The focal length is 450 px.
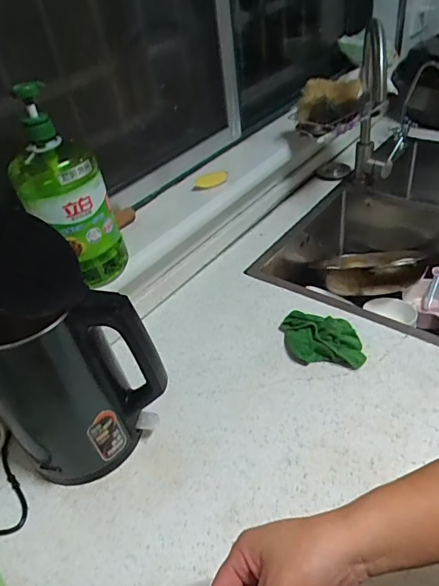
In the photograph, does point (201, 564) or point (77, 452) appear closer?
point (201, 564)

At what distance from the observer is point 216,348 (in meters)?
0.728

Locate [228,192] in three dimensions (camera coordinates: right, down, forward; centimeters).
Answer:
(1.9, -19.5, 87.8)

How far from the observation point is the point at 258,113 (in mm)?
973

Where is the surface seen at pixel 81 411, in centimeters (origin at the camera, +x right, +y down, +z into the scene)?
(-16.5, 14.2, 54.1)

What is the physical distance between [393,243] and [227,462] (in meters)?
0.721

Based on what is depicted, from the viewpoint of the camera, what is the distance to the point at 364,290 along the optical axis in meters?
0.895

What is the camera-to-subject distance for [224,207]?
88.2 cm

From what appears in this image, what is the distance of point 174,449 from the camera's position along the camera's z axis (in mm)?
597

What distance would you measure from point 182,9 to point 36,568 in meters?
0.945

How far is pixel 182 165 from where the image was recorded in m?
0.885

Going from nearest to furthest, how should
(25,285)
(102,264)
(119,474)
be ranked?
1. (25,285)
2. (119,474)
3. (102,264)

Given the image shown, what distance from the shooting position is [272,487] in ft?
1.758

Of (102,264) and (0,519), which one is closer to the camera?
(0,519)

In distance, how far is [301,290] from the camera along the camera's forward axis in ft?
2.609

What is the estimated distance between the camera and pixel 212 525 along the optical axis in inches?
20.32

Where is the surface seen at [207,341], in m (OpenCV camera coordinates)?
(-0.020, 0.081, 0.739)

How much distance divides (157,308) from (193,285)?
86mm

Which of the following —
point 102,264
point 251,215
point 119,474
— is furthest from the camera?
point 251,215

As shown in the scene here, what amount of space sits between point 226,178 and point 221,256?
0.492ft

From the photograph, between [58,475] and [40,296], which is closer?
[40,296]

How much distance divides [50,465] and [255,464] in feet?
0.843

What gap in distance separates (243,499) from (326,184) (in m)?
0.735
